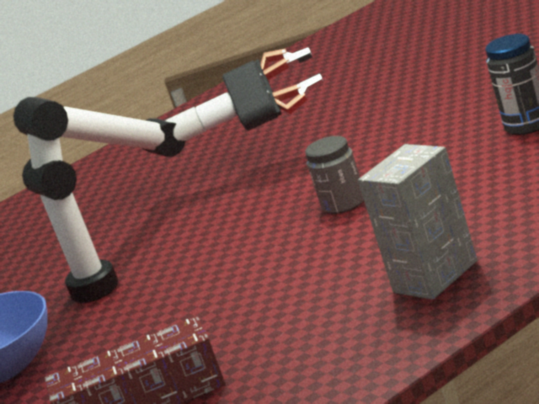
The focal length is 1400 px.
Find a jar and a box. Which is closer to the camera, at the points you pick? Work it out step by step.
Jar: pixel (334, 174), depth ≈ 203.6 cm
Box: pixel (418, 220), depth ≈ 172.0 cm
Compare the depths: 172.0 < 203.6
Answer: box
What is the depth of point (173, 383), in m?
1.70
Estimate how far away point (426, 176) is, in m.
1.72
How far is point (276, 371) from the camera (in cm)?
171.3
